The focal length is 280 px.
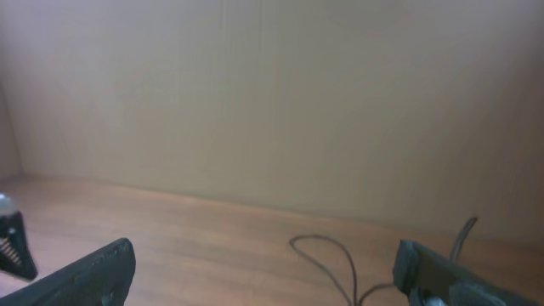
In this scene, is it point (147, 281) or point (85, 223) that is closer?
point (147, 281)

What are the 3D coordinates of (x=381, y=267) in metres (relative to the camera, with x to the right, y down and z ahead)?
(0.214, 0.220, 0.523)

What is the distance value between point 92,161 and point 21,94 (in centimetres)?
28.6

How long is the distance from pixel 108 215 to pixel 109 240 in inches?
4.53

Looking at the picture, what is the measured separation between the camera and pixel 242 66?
0.638 metres

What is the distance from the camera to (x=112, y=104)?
2.492 feet

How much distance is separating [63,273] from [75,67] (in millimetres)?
878

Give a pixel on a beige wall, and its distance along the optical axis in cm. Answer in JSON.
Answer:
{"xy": [272, 93], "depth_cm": 64.2}

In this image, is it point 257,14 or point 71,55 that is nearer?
point 257,14

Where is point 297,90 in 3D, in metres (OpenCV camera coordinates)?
(0.065, -0.140, 0.625)

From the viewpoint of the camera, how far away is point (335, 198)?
2.245 ft

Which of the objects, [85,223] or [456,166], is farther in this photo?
[85,223]

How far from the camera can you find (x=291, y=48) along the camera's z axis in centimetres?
59.8

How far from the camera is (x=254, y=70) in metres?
0.634

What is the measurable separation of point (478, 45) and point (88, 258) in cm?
66.5

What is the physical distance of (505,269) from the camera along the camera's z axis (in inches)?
20.70

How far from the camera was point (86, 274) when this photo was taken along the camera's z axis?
7.0 cm

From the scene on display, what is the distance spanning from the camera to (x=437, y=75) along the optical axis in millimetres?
547
